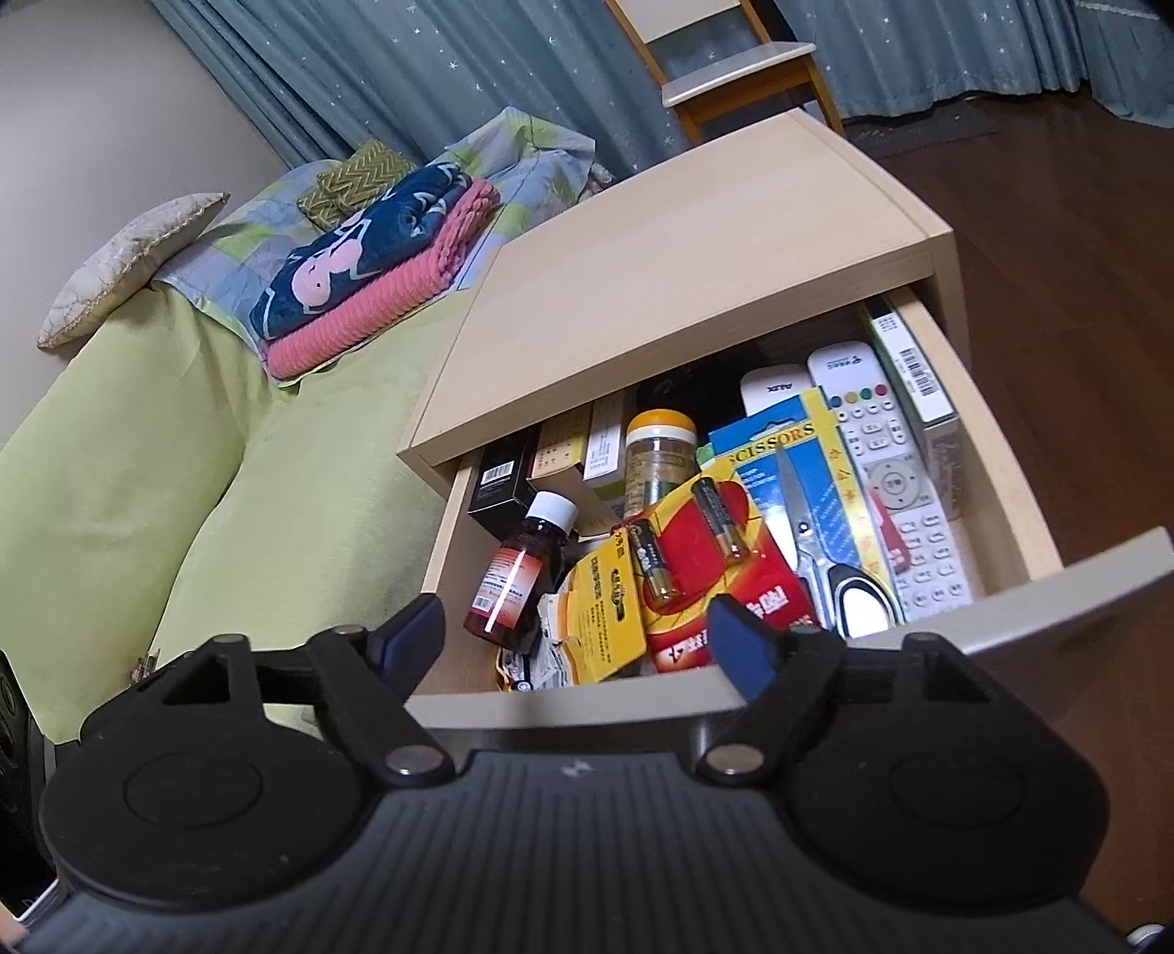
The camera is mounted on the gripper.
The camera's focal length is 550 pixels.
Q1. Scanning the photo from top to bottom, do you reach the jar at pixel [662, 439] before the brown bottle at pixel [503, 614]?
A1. Yes.

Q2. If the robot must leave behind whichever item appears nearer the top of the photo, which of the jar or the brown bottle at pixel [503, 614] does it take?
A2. The brown bottle.

